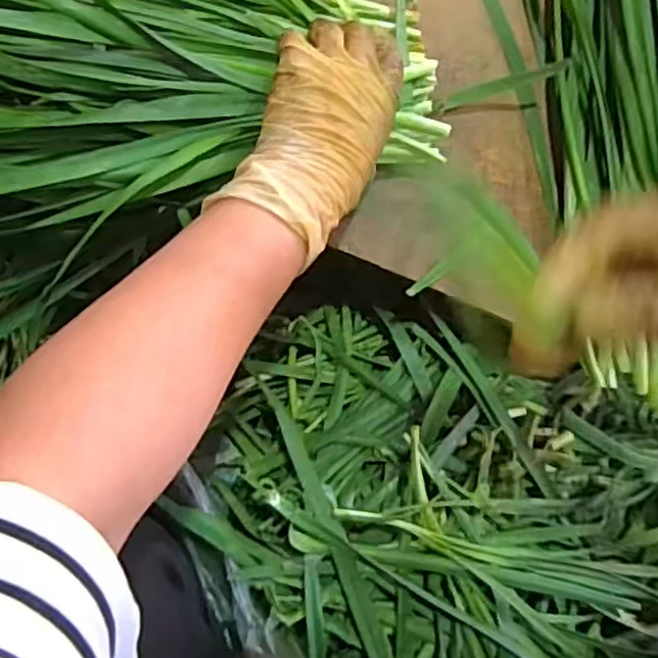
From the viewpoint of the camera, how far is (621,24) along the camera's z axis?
1.542 feet

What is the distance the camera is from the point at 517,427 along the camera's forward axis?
0.527 metres

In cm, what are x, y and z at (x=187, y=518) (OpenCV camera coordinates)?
(-10.0, 12.6, 48.2)

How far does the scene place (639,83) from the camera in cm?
46.5

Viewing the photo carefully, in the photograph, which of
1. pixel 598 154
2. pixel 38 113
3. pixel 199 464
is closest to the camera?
pixel 38 113

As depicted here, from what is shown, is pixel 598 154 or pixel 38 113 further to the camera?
pixel 598 154

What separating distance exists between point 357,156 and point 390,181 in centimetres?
9.3

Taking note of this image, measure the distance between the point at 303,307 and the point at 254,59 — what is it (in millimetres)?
235

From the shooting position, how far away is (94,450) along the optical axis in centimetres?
23.7

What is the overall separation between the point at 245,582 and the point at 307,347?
17.2 centimetres

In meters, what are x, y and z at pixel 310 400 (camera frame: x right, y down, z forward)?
(-0.017, 0.049, 0.520)

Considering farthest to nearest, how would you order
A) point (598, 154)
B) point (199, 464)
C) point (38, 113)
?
point (199, 464)
point (598, 154)
point (38, 113)

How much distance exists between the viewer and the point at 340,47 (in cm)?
39.5

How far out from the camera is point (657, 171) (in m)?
0.461

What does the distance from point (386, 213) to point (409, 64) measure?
0.101 metres

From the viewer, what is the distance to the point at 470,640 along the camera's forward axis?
47.6 centimetres

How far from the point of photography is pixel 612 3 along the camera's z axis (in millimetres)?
476

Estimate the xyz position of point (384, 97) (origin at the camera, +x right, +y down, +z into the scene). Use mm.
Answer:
(32, -141, 403)

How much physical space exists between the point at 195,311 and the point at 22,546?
11.6cm

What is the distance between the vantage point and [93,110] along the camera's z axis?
381 millimetres

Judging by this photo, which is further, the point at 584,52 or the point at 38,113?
the point at 584,52

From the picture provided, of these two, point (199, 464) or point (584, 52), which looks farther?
point (199, 464)

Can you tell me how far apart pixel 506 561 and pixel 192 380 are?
297 mm
